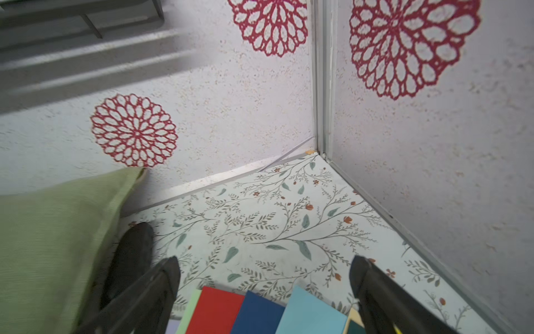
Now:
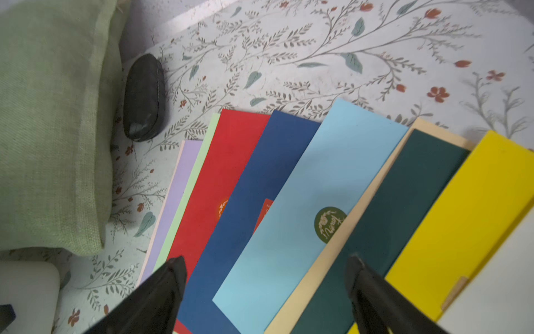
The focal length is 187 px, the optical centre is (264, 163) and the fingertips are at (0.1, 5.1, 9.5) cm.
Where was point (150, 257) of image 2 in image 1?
out of view
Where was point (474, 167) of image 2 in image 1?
out of view
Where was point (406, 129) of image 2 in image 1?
[345, 319]
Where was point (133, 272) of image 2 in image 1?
out of view
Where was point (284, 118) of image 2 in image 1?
[256, 300]
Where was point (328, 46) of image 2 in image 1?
[287, 233]
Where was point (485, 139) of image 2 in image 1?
out of view
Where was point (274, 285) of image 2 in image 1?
out of view
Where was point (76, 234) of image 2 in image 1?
out of view
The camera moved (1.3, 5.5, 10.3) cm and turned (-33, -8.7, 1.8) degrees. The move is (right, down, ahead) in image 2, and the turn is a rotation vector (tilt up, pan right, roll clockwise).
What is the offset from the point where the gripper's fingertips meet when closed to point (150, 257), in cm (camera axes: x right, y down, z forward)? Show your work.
In image 1: out of view, so can't triangulate
Depth ≈ 21.3 cm
Right of the camera ≈ -13.1 cm
Down from the camera ≈ 10.0 cm
From the fingertips = (right, down, depth) − fingertips = (-13.1, 10.0, 21.3) − (0.1, 5.1, 9.5) = (-13.2, 4.9, 11.8) cm
If I closed now, would that point be between the fingertips? no
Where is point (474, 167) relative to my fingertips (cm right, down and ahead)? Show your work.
In image 1: out of view, so can't triangulate
Depth ≈ 14.7 cm
Right of the camera = (x − centre x) × depth / focal length = (474 − 264) × 14.7 / 187 = 16.5 cm
Down from the camera = (y − centre y) × depth / focal length = (167 − 163) × 14.7 / 187 = 0.3 cm
From the fingertips = (right, down, depth) − fingertips = (16.5, 0.3, 14.7) − (0.1, 5.1, 9.5) = (16.4, -4.8, 5.2) cm
If I closed now, would that point be between the fingertips? no
